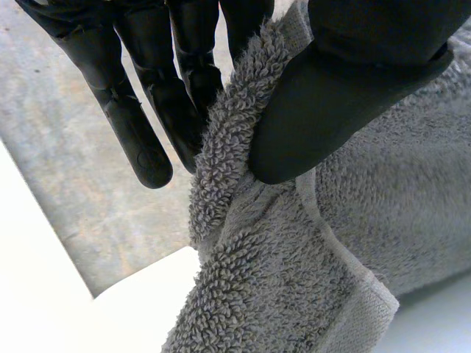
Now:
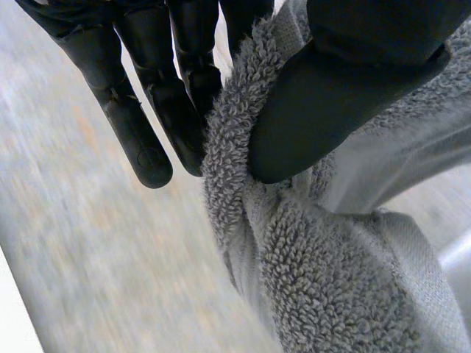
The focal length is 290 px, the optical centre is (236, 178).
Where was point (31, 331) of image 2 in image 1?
[19, 176]
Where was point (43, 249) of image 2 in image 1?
[20, 110]
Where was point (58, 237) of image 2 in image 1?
[34, 100]
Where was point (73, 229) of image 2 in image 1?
[47, 95]
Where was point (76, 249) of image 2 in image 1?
[53, 113]
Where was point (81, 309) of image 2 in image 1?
[61, 164]
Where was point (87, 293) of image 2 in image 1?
[65, 152]
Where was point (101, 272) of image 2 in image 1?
[77, 135]
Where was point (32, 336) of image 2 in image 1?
[21, 180]
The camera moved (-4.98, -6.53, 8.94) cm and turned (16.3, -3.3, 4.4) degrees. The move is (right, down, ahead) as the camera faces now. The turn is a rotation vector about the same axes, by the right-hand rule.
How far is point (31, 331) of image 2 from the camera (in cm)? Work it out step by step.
Same point in image 1: (19, 176)
Lens distortion: small
With the camera's turn undone = (19, 176) rotated by (-16.3, 3.3, -4.4) degrees = (38, 275)
Shift in y = 275 - 331 = -56 px
Pixels from centre = 275 - 178 = 97 px
Depth = (focal length * move down - pixels from centre * move ahead) / shift = (290 * (-6.53) - 97 * 8.94) / (-56) = (-1893.7 - 867.18) / (-56) = -2760.88 / (-56) = 49.3 cm
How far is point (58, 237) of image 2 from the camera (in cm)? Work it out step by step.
Same point in image 1: (34, 100)
Lens distortion: small
With the camera's turn undone = (34, 100) rotated by (-16.3, 3.3, -4.4) degrees = (61, 199)
Shift in y = 199 - 237 = -38 px
Pixels from centre = 199 - 178 = 21 px
Depth = (focal length * move down - pixels from centre * move ahead) / shift = (290 * (-6.53) - 21 * 8.94) / (-38) = (-1893.7 - 187.74) / (-38) = -2081.44 / (-38) = 54.8 cm
